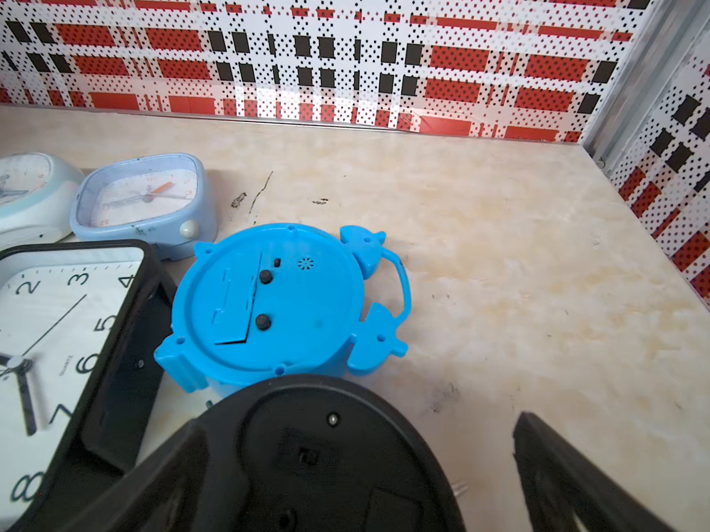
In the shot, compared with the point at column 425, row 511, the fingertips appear higher.
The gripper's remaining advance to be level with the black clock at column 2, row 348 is 0.06 m.
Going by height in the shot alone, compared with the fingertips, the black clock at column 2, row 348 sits higher.
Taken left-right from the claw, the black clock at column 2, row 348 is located 0.19 m to the left.
